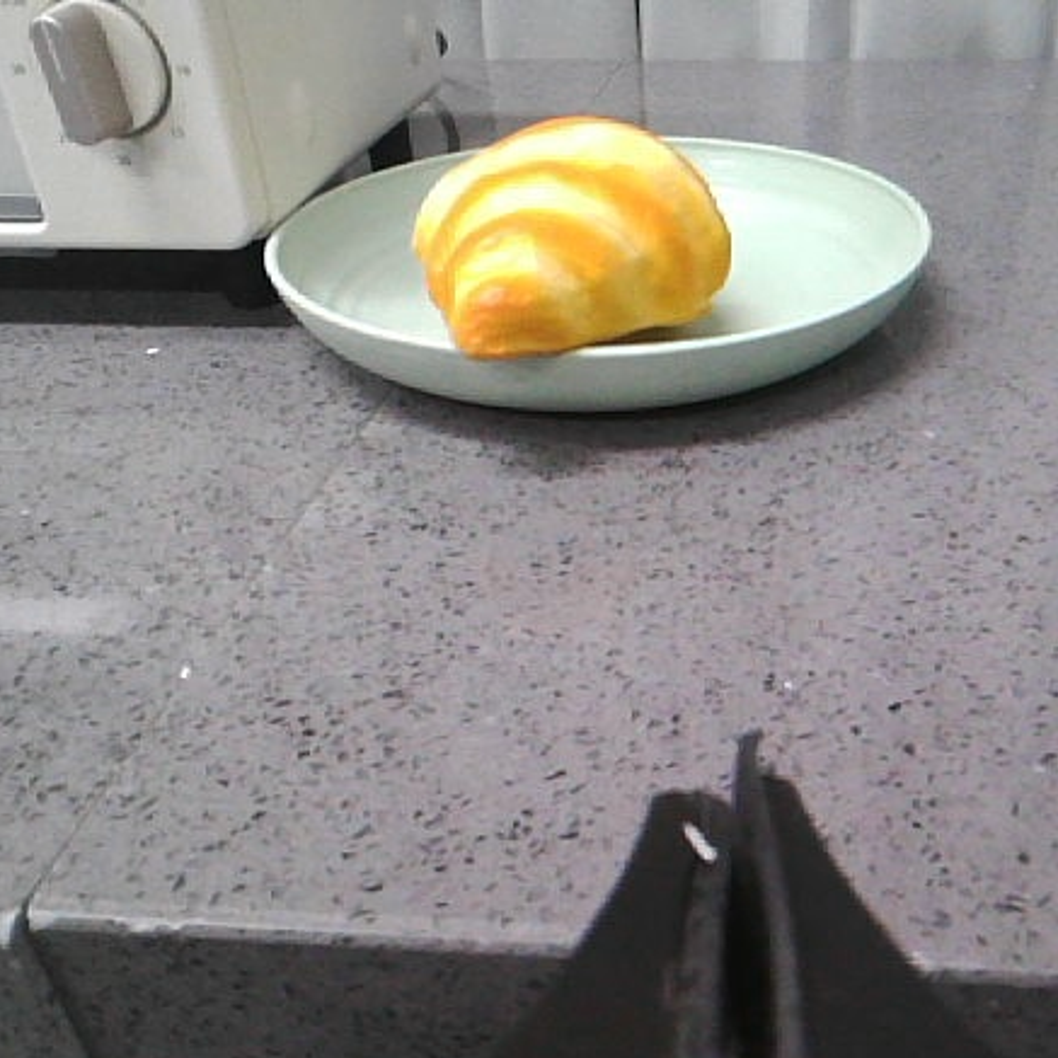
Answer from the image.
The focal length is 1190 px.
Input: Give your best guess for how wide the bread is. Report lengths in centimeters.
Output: 7.7
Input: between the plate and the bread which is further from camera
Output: plate
